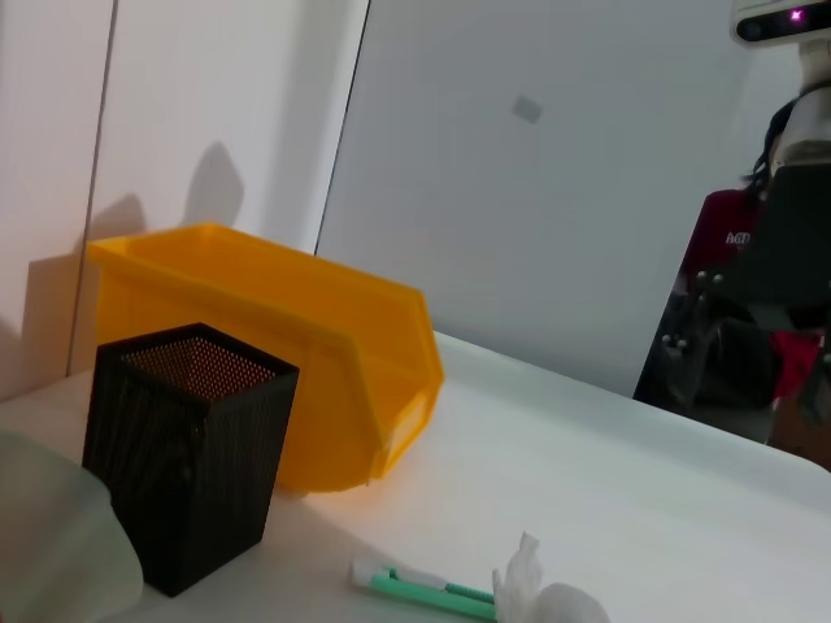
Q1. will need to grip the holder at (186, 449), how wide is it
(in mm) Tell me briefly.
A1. Probably around 99 mm.

